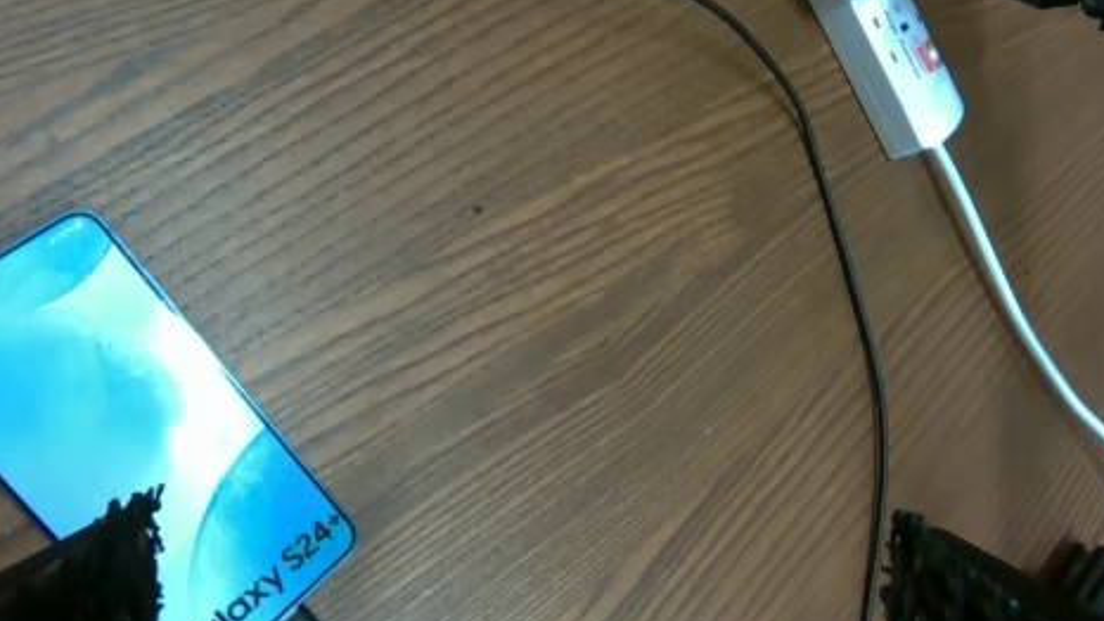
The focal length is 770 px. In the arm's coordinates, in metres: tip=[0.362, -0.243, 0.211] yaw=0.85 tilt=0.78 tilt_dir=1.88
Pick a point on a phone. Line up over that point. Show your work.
Phone: pixel (50, 356)
Spot straight below the gripper: (265, 475)
Offset right in the image: about -0.072 m
Offset up in the image: about 0.039 m
Image right, in the arm's axes = (cos(yaw), sin(yaw)) = (cos(0.85), sin(0.85)) = (0.660, 0.751)
Image up, in the arm's axes = (-sin(yaw), cos(yaw)) = (-0.751, 0.660)
Move = offset right * image right + offset up * image up = -0.072 * (0.660, 0.751) + 0.039 * (-0.751, 0.660) = (-0.077, -0.028) m
Target = tip + move = (0.362, -0.243) + (-0.077, -0.028) = (0.285, -0.271) m
Length of the move = sqrt((-0.077)^2 + (-0.028)^2) = 0.082 m
Already lined up (within 0.02 m)? 0.082 >= 0.02, so no
